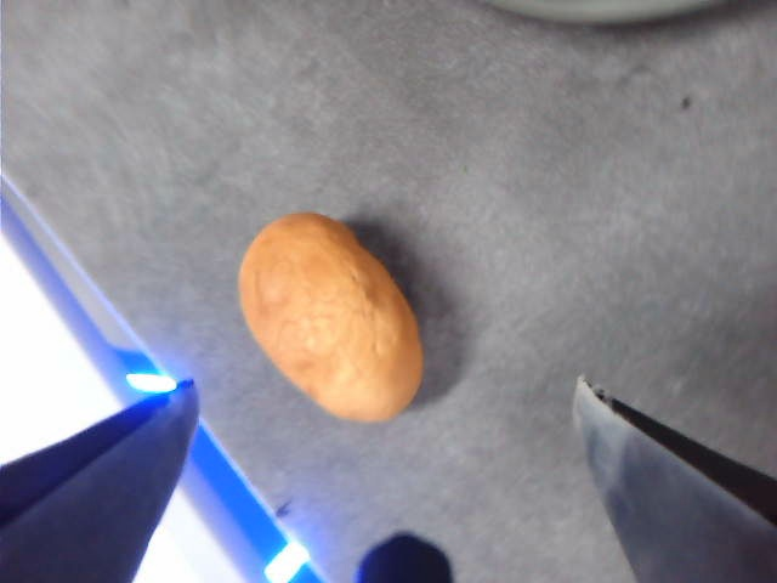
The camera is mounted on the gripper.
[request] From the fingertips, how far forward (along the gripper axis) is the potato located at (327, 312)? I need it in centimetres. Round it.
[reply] 8 cm
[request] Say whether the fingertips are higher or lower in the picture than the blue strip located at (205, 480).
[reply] higher
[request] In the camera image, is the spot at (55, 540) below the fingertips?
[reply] yes
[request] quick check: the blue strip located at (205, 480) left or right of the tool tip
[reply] left
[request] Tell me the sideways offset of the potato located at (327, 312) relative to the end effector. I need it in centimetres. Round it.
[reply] left by 3 cm
